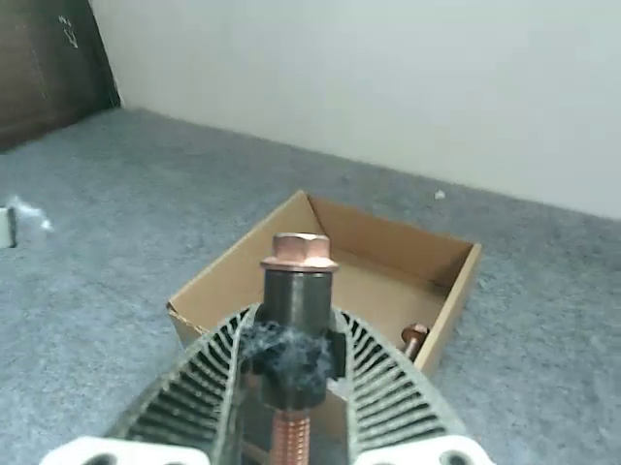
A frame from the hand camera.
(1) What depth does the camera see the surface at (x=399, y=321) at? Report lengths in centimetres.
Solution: ~31.3 cm
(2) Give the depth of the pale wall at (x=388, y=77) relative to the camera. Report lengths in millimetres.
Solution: ~439 mm
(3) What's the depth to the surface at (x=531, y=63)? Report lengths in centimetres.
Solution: ~36.5 cm
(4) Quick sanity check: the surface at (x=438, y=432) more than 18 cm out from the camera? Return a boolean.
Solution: false
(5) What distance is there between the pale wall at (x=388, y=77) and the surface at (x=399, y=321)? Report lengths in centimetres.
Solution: ~25.4 cm
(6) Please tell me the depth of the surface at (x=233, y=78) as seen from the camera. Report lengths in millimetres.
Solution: ~552 mm
